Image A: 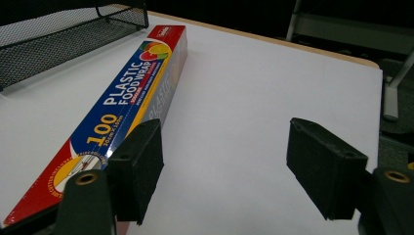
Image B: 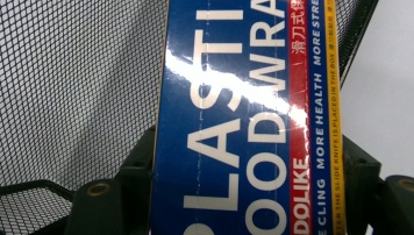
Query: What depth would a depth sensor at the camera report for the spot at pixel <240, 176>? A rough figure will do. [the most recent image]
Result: 0.07 m
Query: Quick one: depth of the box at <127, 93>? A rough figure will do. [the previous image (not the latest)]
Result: 0.21 m
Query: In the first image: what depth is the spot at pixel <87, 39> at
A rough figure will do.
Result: 0.38 m
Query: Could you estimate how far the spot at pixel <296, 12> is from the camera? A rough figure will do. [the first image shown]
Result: 1.53 m
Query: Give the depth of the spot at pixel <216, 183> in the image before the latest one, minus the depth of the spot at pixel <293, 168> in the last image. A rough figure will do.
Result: 0.14 m
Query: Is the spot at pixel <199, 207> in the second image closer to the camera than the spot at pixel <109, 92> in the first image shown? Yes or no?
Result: yes
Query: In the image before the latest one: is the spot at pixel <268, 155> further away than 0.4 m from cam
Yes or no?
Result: no
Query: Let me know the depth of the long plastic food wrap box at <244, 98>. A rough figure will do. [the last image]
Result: 0.07 m
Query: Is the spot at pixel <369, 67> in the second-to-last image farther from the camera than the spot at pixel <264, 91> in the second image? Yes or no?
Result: yes
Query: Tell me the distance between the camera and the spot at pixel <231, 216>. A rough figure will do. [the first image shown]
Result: 0.18 m
